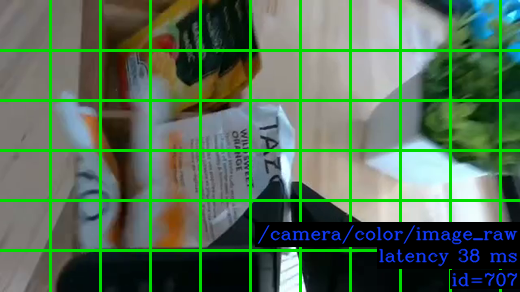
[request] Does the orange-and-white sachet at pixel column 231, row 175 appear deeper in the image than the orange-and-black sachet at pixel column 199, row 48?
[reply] No
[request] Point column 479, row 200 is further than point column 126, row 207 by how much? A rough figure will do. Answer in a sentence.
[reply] Behind point column 126, row 207, at a greater camera distance, sits point column 479, row 200, by 164 mm.
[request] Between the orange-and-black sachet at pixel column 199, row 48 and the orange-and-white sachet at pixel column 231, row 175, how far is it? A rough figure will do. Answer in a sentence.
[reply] The distance separating the orange-and-white sachet at pixel column 231, row 175 and the orange-and-black sachet at pixel column 199, row 48 is roughly 74 mm.
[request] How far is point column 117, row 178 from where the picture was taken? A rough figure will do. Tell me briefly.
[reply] The camera depth at point column 117, row 178 is 118 mm.
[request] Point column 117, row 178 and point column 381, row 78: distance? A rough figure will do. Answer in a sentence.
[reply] distance from point column 117, row 178 to point column 381, row 78 is roughly 282 mm
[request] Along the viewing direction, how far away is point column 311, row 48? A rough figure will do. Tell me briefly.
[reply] Point column 311, row 48 is at a depth of 267 mm.
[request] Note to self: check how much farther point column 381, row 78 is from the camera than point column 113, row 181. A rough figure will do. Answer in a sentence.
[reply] From the camera, point column 381, row 78 is more distant than point column 113, row 181 by 182 mm.
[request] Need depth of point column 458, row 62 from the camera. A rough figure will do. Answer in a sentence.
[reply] The distance between the lens and point column 458, row 62 is 161 mm.
